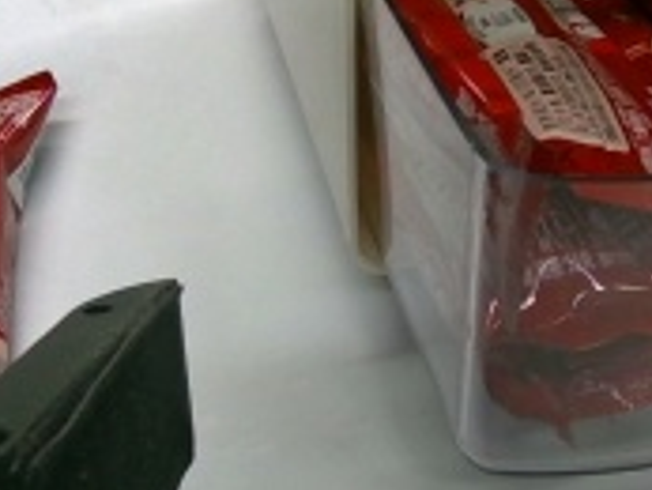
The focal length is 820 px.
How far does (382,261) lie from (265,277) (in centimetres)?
3.7

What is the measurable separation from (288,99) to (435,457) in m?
0.118

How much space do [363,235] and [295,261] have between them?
0.123 ft

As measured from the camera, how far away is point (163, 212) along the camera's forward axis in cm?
20.1

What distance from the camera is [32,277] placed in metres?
0.190

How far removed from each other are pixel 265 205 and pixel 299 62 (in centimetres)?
3.8

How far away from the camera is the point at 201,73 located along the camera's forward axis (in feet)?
0.795

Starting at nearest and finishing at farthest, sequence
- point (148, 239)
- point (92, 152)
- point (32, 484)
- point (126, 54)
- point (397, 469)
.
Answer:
point (32, 484), point (397, 469), point (148, 239), point (92, 152), point (126, 54)

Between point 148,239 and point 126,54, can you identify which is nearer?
point 148,239

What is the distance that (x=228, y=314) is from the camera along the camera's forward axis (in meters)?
0.178

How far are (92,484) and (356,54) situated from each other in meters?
0.076

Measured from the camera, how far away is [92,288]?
0.186 metres

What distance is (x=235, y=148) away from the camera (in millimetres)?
217

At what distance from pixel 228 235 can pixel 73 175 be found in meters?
0.047

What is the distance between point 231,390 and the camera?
0.538 feet

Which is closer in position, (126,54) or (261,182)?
(261,182)

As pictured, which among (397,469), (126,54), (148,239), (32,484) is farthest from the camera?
(126,54)

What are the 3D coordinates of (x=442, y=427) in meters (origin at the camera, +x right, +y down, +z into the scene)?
(0.023, 0.035, 0.154)

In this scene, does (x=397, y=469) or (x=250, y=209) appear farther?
(x=250, y=209)

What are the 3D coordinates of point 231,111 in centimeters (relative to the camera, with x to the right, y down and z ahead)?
(-2.5, -3.6, 22.9)

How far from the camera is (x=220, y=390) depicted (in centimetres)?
16.4

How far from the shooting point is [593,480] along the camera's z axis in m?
0.143

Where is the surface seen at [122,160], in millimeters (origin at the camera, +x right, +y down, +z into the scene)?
(-51, -21, 217)
